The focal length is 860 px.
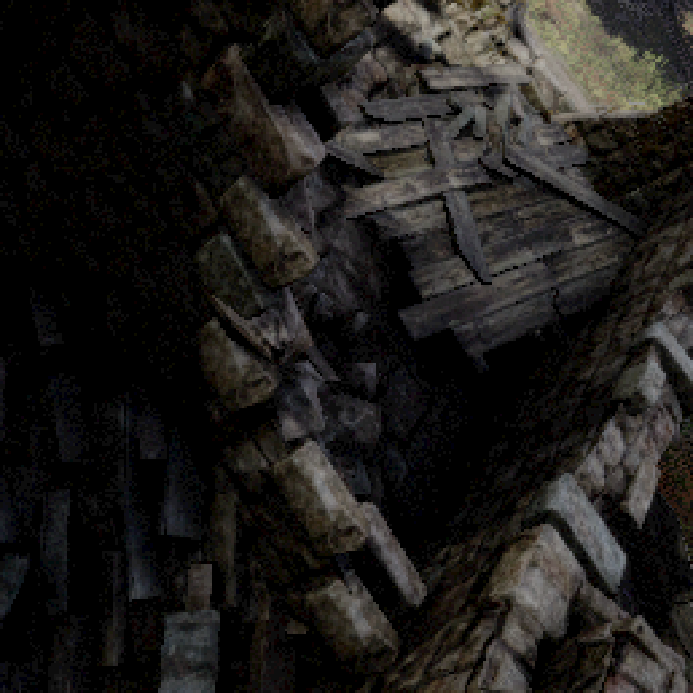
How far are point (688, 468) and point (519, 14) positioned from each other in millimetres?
8476

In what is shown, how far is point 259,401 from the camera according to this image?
558cm

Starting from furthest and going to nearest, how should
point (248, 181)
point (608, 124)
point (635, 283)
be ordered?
point (608, 124) → point (635, 283) → point (248, 181)

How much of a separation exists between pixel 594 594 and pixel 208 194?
3620mm

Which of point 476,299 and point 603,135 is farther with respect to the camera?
point 603,135

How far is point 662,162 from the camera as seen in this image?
42.9 feet

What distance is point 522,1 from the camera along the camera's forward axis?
13.2 metres

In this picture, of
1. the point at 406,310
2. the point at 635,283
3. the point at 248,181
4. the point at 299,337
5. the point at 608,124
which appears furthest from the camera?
the point at 608,124

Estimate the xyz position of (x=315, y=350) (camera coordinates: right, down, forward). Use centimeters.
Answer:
(-28, -3, 799)

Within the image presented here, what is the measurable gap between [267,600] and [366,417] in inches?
77.3

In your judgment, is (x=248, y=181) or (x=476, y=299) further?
(x=476, y=299)

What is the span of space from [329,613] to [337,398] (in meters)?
2.00

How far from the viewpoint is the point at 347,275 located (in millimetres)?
9415

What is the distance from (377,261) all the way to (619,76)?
16.6 metres

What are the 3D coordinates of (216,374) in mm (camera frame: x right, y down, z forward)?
(-832, 132, 5673)

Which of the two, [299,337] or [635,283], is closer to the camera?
[299,337]

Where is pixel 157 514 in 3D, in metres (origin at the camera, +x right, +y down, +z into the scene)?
(-1.23, 1.01, 5.94)

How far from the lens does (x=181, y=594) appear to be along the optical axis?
5.94m

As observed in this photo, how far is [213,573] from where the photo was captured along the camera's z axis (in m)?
5.93

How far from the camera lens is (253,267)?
16.8 ft

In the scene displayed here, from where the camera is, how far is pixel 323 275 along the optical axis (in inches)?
360

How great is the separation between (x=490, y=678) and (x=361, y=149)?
6.70 metres

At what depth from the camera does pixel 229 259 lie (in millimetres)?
5195
